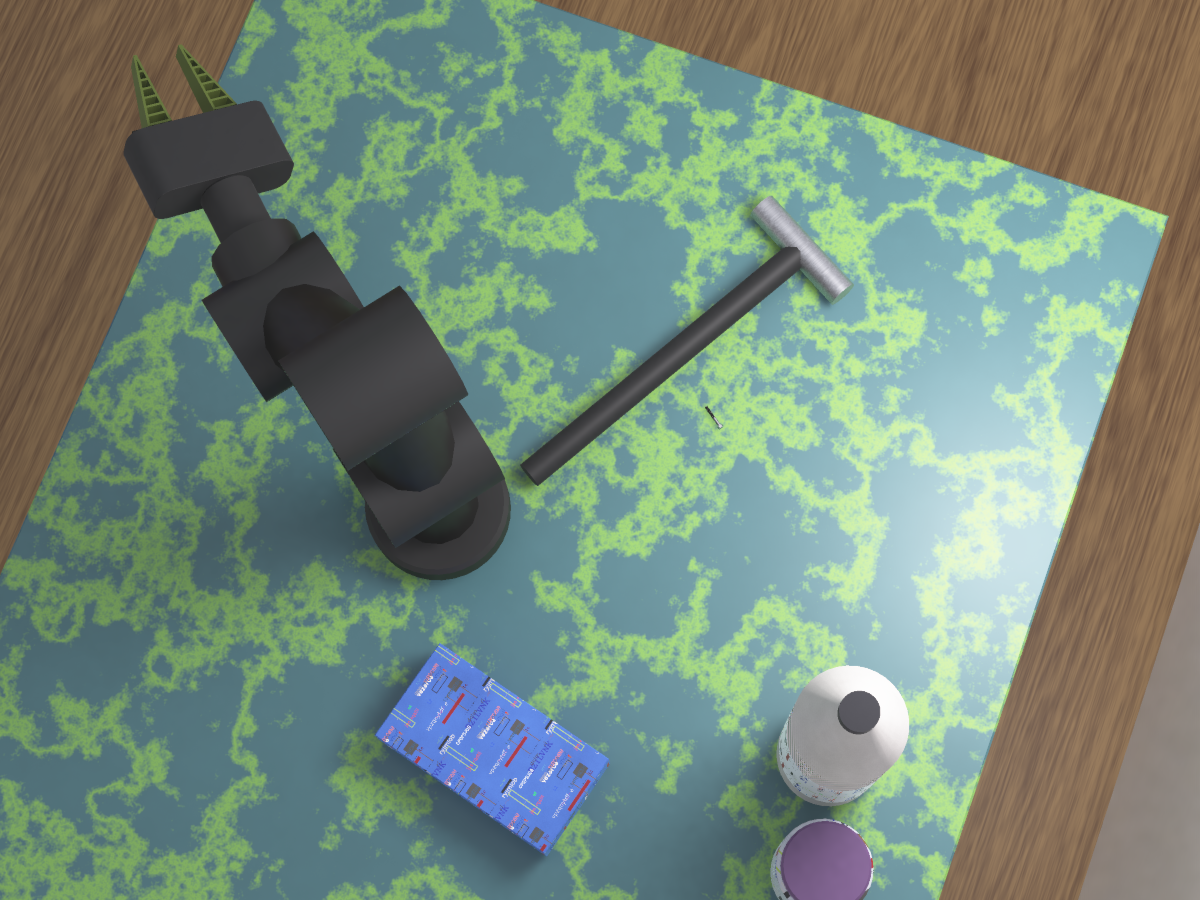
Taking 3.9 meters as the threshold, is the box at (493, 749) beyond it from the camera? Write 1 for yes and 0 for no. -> 0
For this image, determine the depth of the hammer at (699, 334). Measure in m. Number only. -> 1.99
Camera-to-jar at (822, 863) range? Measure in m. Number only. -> 1.79
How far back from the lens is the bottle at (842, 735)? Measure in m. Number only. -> 1.65
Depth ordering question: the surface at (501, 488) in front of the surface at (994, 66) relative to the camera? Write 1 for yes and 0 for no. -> 1
